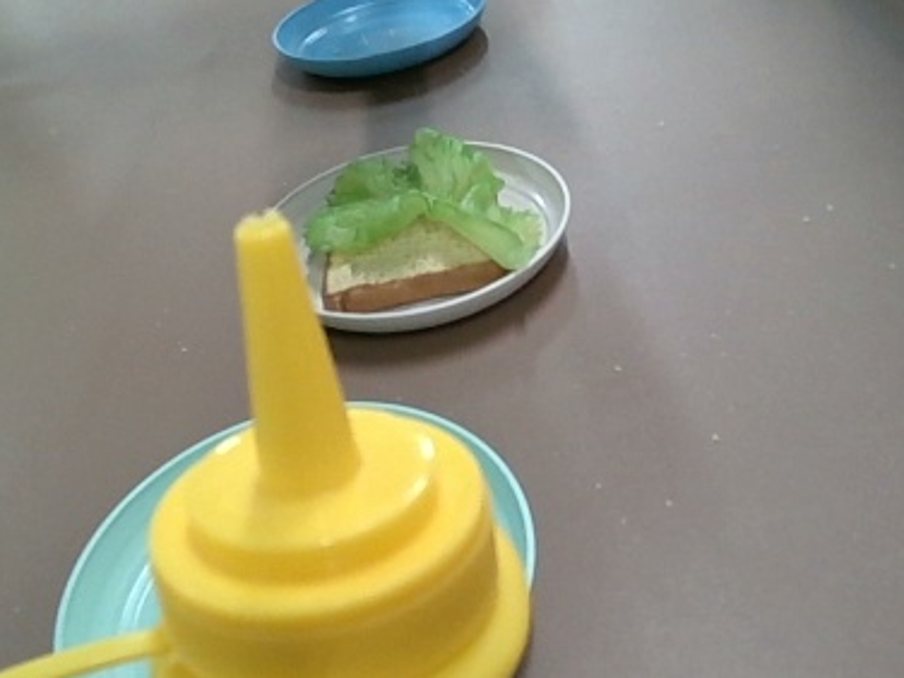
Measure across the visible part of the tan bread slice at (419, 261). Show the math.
Real size ≈ 9.1 cm
Endpoints: (324, 282), (477, 249)
Size in the image = √((477 - 324)² + (282 - 249)²) = 157 px
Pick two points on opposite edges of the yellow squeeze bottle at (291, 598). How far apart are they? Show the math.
Real size ≈ 4.2 cm
Endpoints: (152, 558), (514, 663)
Size in the image = √((514 - 152)² + (663 - 558)²) = 377 px
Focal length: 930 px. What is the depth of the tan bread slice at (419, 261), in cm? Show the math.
Distance = focal length × real size / size in the image = 930 × 9.1 / 157 = 53.9 cm
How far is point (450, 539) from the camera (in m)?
0.10
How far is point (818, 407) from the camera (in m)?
0.44
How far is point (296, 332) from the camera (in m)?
0.10
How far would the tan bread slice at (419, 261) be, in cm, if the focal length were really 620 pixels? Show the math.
Distance = focal length × real size / size in the image = 620 × 9.1 / 157 = 35.9 cm
